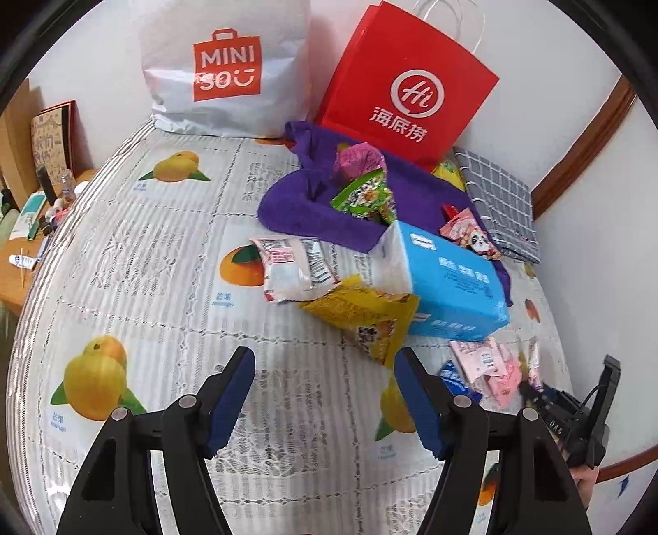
The distance from the yellow snack bag at (366, 317) to the purple towel at (296, 206) is 11.9 cm.
Looking through the camera, the yellow snack bag at (366, 317) is about 17.6 cm away.
The straight-line distance between the blue box at (448, 284) and the green snack packet at (366, 198) is 12.5 cm.
The spot at pixel (380, 308) has a depth from the camera of 17.2 cm.
Between the red paper bag at (407, 91) and the purple towel at (296, 206), the object deeper in the scene is the red paper bag.
